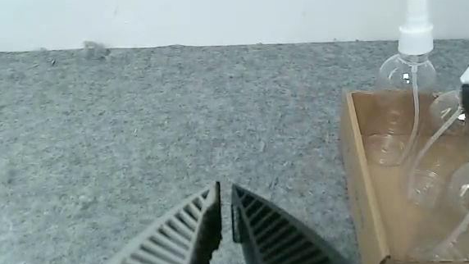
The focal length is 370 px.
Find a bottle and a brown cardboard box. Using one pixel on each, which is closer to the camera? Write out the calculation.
Bottle: pixel (407, 75), depth ≈ 27.6 cm
Brown cardboard box: pixel (369, 193), depth ≈ 24.6 cm
Comparison: 24.6 < 27.6
Closer: brown cardboard box
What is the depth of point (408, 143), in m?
0.339
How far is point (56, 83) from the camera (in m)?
0.427
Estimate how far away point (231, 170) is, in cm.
32.8
